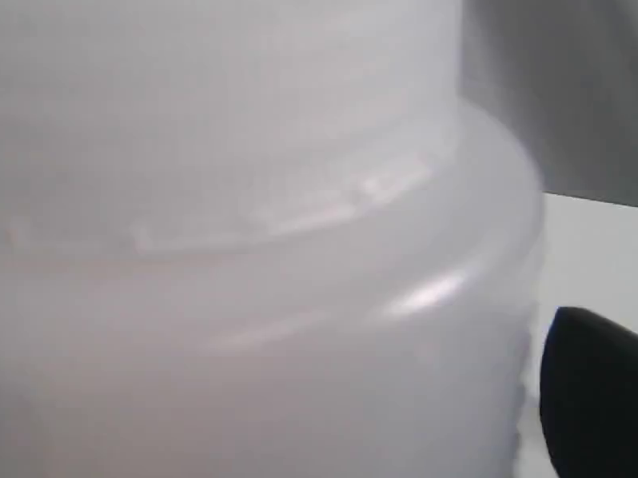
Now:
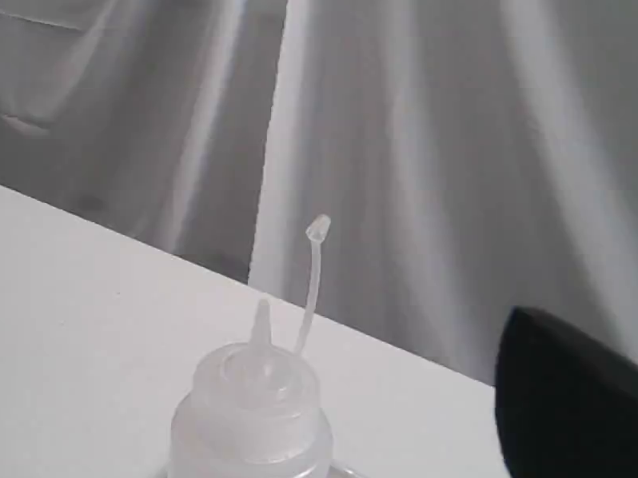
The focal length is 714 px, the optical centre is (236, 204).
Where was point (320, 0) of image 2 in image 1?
out of view
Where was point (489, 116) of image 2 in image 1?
out of view
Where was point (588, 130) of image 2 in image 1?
out of view
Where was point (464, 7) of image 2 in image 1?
out of view
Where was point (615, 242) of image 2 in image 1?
out of view
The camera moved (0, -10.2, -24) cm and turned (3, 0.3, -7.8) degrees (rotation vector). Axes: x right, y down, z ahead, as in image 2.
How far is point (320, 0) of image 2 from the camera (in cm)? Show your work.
Same point in image 1: out of view, so can't triangulate
Depth by eye: about 83.5 cm
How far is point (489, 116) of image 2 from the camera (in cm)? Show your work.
Same point in image 1: out of view, so can't triangulate
Depth by eye: about 77.9 cm
